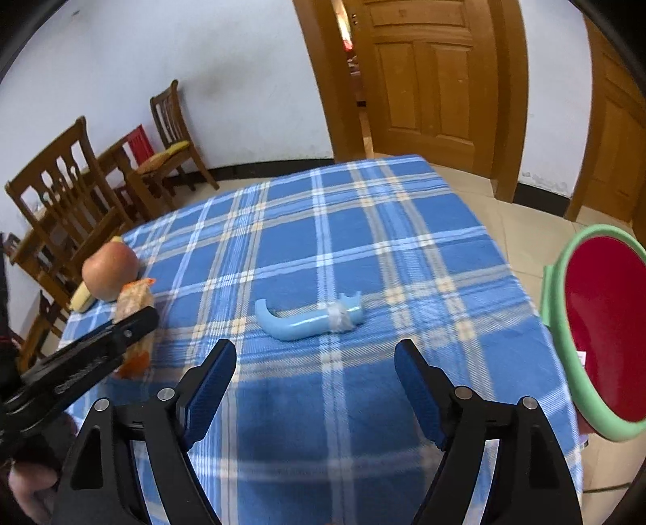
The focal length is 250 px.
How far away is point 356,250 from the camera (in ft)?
0.653

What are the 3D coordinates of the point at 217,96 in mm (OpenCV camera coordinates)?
(-620, -1114, 1161)

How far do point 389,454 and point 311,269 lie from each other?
0.469ft

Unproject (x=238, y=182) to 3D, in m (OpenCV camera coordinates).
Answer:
(-0.572, -0.687, 1.676)

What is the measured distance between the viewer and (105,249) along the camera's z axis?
0.686 feet

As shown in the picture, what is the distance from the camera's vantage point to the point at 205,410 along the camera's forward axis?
75 millimetres

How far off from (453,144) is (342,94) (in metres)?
0.665

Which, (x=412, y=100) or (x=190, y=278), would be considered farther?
(x=412, y=100)

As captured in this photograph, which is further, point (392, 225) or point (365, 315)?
point (392, 225)

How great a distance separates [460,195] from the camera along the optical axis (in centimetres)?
105.8

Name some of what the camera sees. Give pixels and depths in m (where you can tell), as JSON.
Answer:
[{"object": "bin", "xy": [598, 331]}, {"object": "blue plaid table", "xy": [404, 226], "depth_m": 0.206}, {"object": "blue handle", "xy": [309, 319], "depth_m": 0.148}]

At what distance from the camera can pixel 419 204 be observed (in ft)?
0.730

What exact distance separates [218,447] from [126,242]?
0.375 meters

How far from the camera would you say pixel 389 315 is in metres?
0.155

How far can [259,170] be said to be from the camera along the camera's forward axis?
1.566 metres

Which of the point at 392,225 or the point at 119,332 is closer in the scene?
the point at 119,332

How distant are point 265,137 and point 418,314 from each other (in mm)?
1513

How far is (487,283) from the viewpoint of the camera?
0.150m
